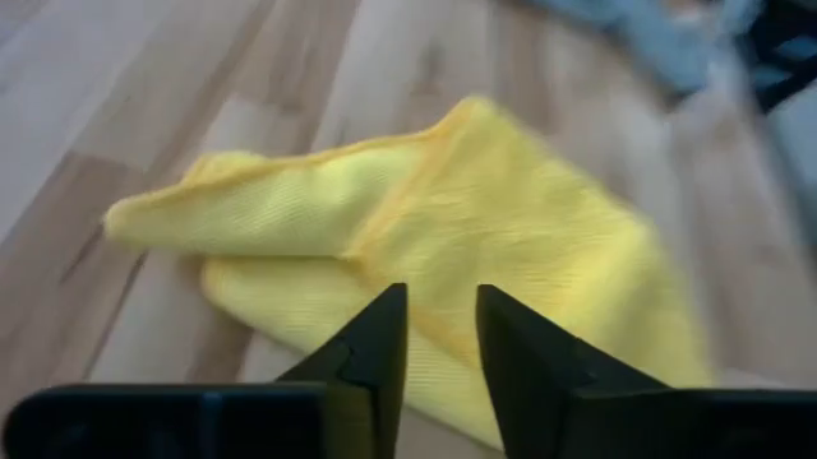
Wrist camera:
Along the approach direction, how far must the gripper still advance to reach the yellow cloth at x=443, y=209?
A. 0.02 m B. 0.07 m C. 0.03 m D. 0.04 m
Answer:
B.
